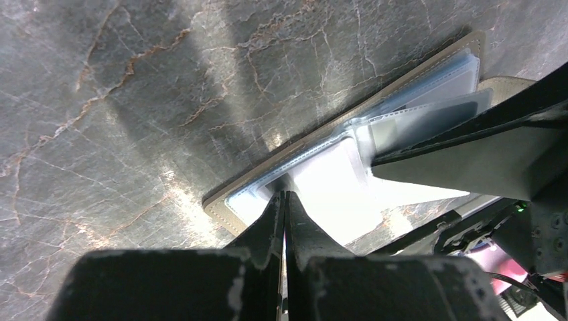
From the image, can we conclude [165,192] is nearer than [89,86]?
No

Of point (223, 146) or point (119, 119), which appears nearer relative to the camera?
point (119, 119)

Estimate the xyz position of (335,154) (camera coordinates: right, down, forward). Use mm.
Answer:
(23, -4, 147)

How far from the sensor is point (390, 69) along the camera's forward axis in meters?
0.133

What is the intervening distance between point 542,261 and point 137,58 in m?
0.178

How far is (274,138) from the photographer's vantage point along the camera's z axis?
0.131 meters

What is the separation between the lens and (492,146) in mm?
117

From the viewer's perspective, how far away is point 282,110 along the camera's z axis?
4.84 inches

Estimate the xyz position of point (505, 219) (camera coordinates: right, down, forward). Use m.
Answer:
(0.254, 0.067, 0.337)

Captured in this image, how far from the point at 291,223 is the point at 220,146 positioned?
4.6 cm

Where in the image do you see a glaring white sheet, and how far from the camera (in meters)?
(331, 190), 0.166 meters

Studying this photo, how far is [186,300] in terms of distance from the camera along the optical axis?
30mm

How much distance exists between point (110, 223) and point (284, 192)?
0.255 feet

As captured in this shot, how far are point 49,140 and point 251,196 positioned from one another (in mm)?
83

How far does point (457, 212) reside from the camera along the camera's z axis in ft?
1.038

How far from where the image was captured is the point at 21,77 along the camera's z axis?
79 mm

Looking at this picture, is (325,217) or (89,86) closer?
(89,86)

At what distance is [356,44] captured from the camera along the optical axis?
11.7 cm
